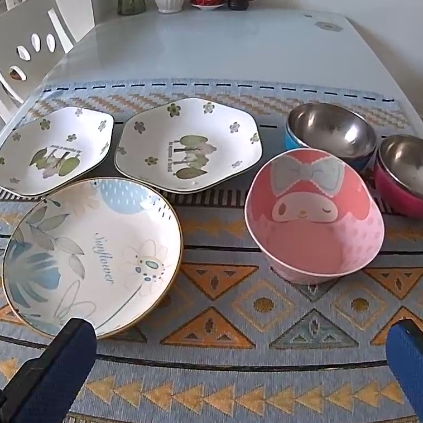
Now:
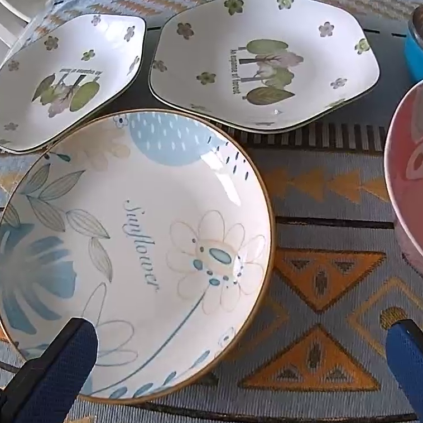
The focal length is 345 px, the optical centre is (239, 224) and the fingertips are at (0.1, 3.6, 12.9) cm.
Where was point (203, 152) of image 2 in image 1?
[145, 205]
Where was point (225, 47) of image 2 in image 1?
[165, 140]
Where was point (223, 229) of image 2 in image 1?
[155, 250]
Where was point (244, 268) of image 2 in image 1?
[164, 270]
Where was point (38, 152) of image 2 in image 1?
[35, 200]
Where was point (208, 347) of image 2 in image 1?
[136, 314]
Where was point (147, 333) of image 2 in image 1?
[103, 308]
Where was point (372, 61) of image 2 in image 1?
[258, 147]
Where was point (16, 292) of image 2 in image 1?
[17, 284]
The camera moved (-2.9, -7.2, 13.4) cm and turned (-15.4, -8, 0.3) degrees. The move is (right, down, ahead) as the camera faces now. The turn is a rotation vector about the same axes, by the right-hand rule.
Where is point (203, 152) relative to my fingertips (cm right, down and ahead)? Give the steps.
Same point in image 1: (145, 205)
Lens distortion: small
With the camera's turn undone = (145, 205) rotated by (15.4, 8, -0.3) degrees = (192, 110)
Parallax in y = 110 - 152 = -42 px
Pixels from centre = 110 - 224 = -114 px
Depth = (focal length * move down - pixels from centre * move ahead) / parallax = (345 * (-7.2) - (-114) * 13.4) / (-42) = (-2484 - (-1527.6)) / (-42) = -956.4 / (-42) = 22.8 cm
Right of the camera: about -2.4 cm
Down from the camera: about -4.9 cm
Offset = (right, down, depth) - fingertips = (-2.4, -4.9, 22.8) - (0.1, 3.6, 12.9) = (-2.5, -8.5, 9.9) cm
Would closing now pinch that exact spot? no
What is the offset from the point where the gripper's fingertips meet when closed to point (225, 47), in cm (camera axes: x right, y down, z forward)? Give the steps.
Same point in image 1: (165, 140)
Lens distortion: too large to triangulate
Depth by eye: about 29.8 cm
Right of the camera: about -1.4 cm
Down from the camera: about -17.0 cm
Offset = (right, down, depth) - fingertips = (-1.4, -17.0, 29.8) - (0.1, 3.6, 12.9) = (-1.5, -20.6, 16.9) cm
Would closing now pinch that exact spot? no
